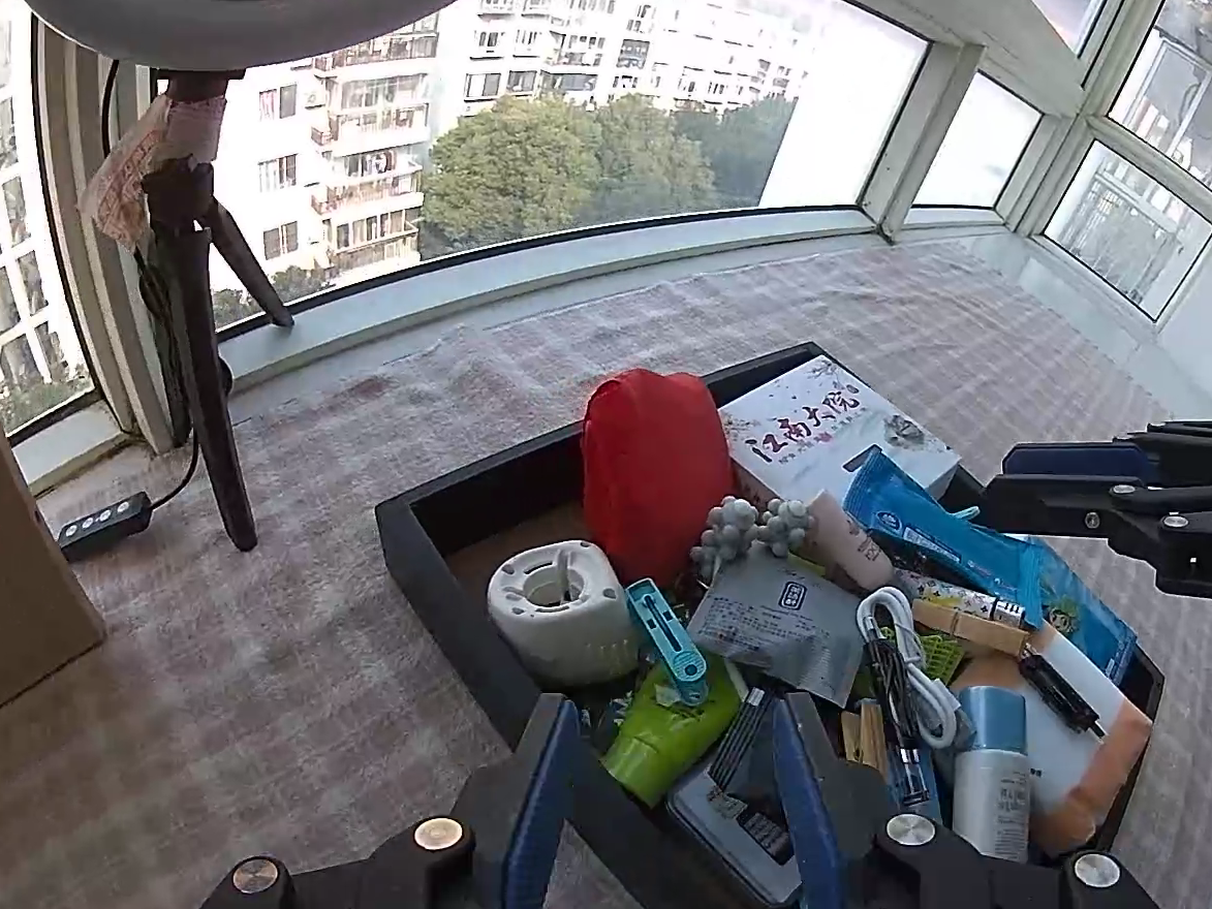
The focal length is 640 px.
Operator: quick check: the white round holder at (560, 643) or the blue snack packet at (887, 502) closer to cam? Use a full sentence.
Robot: In the depth comparison of the white round holder at (560, 643) and the blue snack packet at (887, 502), the closer one is the white round holder.
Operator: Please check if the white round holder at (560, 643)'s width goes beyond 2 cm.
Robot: yes
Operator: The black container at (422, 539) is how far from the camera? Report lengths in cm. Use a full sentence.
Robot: The black container at (422, 539) has a depth from the camera of 25.1 cm.
